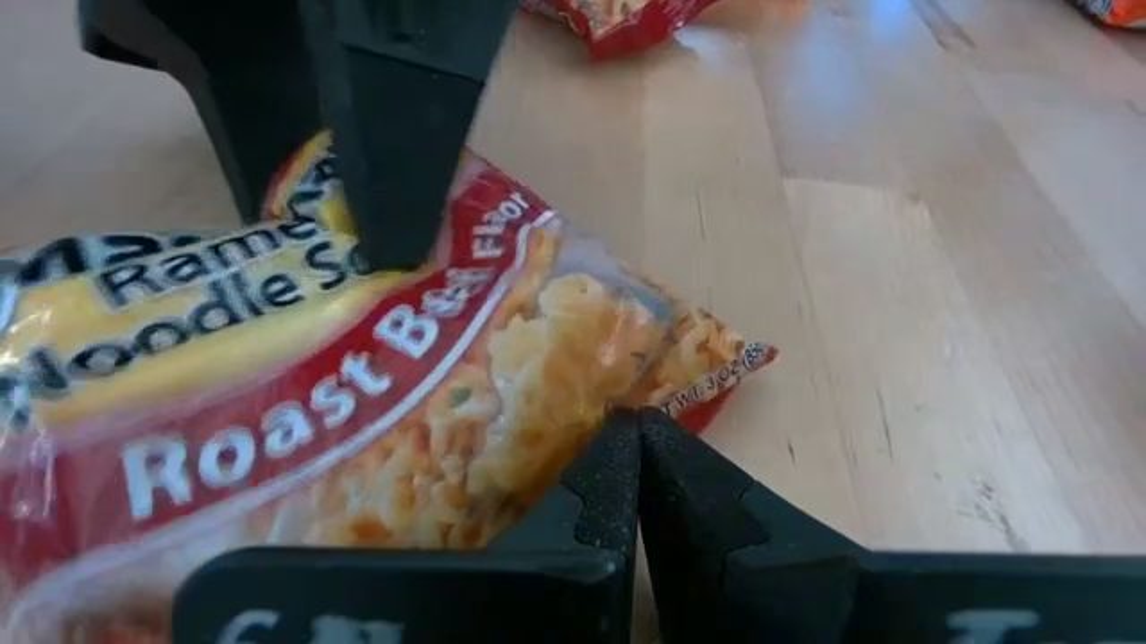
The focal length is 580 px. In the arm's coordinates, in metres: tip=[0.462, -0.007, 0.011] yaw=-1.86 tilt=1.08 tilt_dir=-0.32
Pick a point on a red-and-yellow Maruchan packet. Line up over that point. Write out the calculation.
Red-and-yellow Maruchan packet: at (264, 394)
Going straight down, the gripper lands at: (631, 428)
Error right in the image ≈ -0.060 m
Error up in the image ≈ -0.008 m, ignoring height (the point only appears above the landing spot because of the viewpoint)
Image right, in the arm's axes = (cos(yaw), sin(yaw)) = (cos(-1.86), sin(-1.86)) = (-0.285, -0.958)
Image up, in the arm's axes = (-sin(yaw), cos(yaw)) = (0.958, -0.285)
Move = error right × image right + error up × image up = -0.060 × (-0.285, -0.958) + (-0.008) × (0.958, -0.285) = (0.009, 0.060) m
Target = tip + move = (0.462, -0.007) + (0.009, 0.060) = (0.471, 0.053) m
Length of the move = √(0.009² + 0.060²) = 0.061 m
Lined up before moving (within 0.02 m)? 0.061 ≥ 0.02, so no
